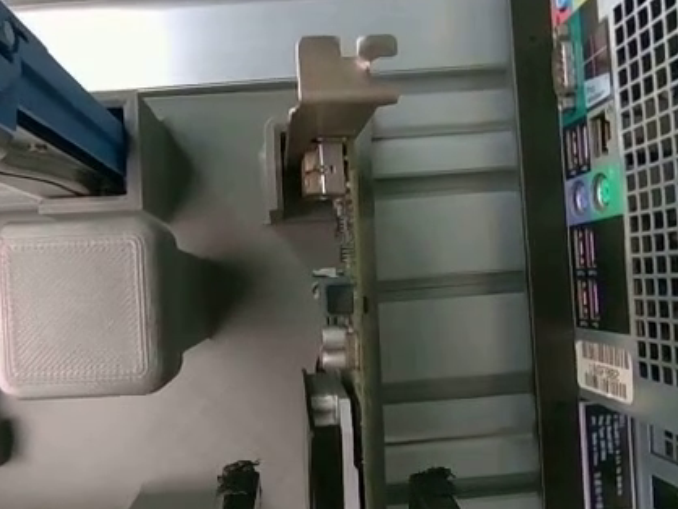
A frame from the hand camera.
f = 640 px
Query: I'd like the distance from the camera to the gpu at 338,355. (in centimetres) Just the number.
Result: 17
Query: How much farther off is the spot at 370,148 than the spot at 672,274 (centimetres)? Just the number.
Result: 8
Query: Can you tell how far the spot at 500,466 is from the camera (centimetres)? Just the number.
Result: 25
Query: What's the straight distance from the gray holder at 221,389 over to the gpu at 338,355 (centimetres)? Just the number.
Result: 8
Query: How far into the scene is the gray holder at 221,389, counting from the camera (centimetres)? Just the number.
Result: 24
